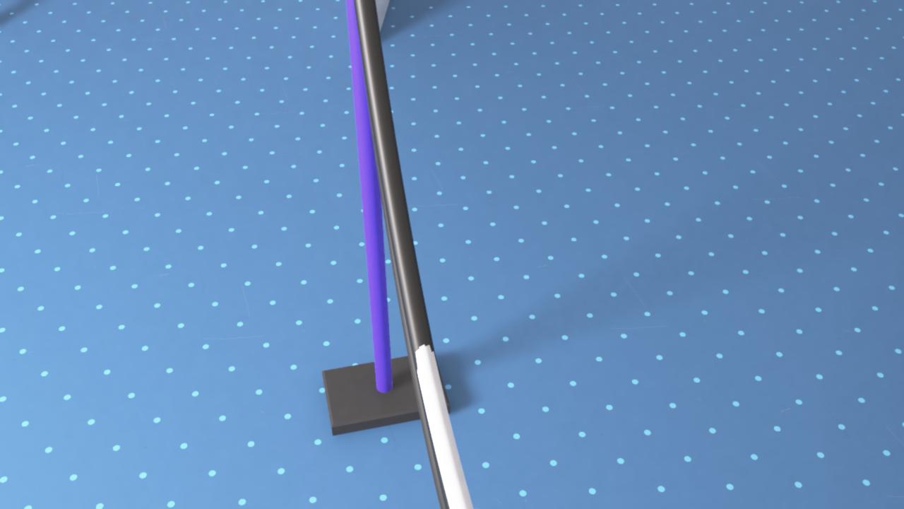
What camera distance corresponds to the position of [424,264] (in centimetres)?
90.0

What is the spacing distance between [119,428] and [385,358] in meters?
0.23

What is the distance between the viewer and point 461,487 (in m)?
0.43

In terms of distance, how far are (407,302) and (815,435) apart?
0.43 metres

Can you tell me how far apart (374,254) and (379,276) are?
22mm

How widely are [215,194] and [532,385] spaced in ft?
1.38

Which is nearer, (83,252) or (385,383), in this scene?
(385,383)

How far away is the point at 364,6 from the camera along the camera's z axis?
0.49m

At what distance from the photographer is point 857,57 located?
1.21m

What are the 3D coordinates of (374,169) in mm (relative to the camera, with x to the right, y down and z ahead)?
(-52, -57, 607)

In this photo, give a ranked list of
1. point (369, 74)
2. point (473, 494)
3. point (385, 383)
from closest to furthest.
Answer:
point (369, 74) → point (473, 494) → point (385, 383)

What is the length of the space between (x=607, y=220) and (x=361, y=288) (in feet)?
0.89

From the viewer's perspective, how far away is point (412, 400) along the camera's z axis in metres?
0.75

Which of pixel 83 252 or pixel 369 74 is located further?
pixel 83 252

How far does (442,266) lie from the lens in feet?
2.95

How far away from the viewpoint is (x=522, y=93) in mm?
1137

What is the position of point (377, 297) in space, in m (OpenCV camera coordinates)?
(-0.056, 0.032, 0.685)

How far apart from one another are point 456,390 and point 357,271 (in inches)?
7.05

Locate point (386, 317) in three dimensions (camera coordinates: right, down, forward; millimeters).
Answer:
(-51, 49, 704)

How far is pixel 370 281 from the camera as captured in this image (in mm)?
676

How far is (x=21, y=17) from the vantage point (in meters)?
1.28

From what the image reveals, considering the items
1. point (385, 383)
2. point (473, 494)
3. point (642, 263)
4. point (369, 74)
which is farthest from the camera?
point (642, 263)
